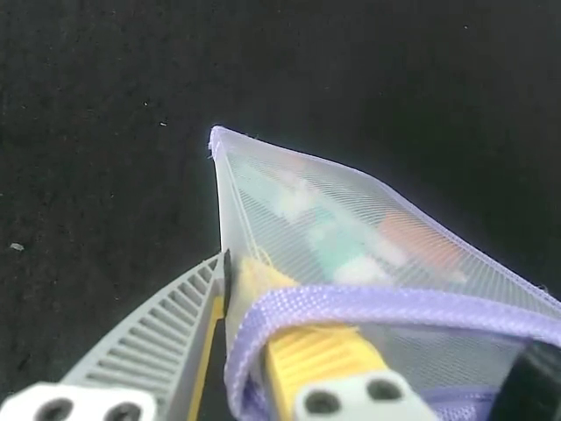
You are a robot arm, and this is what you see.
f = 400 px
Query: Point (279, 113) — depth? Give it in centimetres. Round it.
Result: 28 cm
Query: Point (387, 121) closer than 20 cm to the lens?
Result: no
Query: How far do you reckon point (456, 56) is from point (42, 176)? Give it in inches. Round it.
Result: 12 in
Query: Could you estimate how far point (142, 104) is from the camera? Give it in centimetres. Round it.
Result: 27 cm
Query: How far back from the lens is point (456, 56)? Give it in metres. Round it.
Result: 0.31 m
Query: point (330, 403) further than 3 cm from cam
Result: yes
